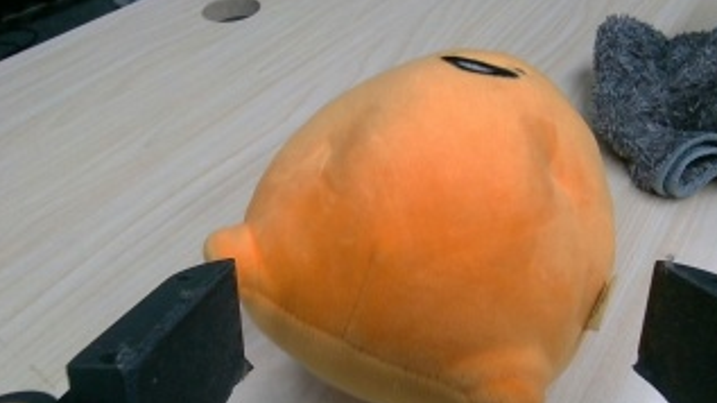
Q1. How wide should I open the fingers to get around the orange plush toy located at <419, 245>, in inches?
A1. 4.2 in

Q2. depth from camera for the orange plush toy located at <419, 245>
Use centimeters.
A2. 10.9 cm

